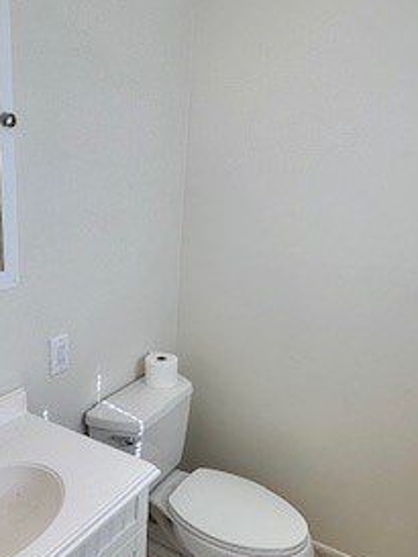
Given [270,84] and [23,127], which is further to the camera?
[270,84]

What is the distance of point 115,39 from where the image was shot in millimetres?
1560

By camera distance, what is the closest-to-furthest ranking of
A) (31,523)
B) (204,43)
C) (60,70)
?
1. (31,523)
2. (60,70)
3. (204,43)

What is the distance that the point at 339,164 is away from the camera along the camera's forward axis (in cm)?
180

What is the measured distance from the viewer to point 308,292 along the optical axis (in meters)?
1.91

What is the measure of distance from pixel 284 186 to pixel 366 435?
0.90m

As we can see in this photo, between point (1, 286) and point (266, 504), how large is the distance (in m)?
1.14

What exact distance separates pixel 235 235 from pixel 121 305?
0.51 metres

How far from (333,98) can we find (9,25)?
1.01 metres

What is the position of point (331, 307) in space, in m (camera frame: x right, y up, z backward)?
(0.40, -0.11, -1.89)

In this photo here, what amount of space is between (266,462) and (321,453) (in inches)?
9.0

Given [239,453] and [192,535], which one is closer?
[192,535]

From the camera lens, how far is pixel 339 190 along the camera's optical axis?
181cm

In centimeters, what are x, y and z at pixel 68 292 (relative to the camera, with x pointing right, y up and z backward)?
(-42, -5, -153)

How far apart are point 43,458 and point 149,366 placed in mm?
725

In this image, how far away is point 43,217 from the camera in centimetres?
139

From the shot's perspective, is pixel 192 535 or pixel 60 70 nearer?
pixel 60 70

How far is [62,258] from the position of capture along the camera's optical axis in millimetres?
1481

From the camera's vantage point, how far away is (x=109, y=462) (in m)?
1.20

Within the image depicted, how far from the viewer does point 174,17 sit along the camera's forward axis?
1.82 metres

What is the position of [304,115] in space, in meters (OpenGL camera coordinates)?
(0.29, 0.51, -1.82)

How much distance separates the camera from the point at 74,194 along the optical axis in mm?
1489

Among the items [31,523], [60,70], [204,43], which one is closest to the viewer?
[31,523]
